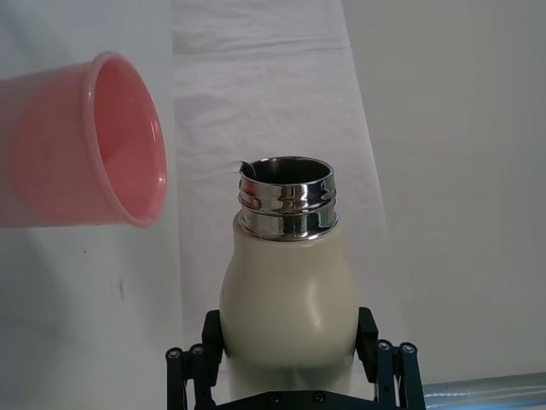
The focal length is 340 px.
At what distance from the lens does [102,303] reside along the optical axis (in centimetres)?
24.4

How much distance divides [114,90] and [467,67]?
0.88 meters

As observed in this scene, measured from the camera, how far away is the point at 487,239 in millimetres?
744

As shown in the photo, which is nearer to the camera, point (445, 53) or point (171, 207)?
point (171, 207)

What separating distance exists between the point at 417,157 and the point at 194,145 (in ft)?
1.78

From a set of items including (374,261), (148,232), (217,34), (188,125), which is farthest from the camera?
(217,34)

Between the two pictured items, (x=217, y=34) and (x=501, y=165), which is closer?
(x=217, y=34)

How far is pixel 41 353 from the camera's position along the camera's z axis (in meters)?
0.18

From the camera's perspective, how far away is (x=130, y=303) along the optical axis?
0.29m

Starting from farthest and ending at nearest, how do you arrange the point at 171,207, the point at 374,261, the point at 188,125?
the point at 188,125 → the point at 374,261 → the point at 171,207

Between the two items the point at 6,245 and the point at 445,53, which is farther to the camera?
the point at 445,53

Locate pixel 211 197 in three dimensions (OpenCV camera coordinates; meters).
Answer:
(-0.103, -0.020, 0.535)

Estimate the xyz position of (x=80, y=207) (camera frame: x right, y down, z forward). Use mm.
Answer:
(-67, -1, 114)

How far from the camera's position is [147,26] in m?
0.42

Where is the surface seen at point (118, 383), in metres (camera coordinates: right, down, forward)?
(-0.119, 0.131, 0.251)

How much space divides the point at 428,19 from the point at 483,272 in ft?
1.96

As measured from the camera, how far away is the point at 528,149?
75.9cm

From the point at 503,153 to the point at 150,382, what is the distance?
84.4cm

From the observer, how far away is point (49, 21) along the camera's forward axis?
22.3 centimetres

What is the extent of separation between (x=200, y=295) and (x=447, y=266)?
0.55 metres

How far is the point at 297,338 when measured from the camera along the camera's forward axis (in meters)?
0.15

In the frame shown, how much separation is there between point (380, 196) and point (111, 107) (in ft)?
1.52

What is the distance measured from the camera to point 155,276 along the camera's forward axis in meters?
0.35
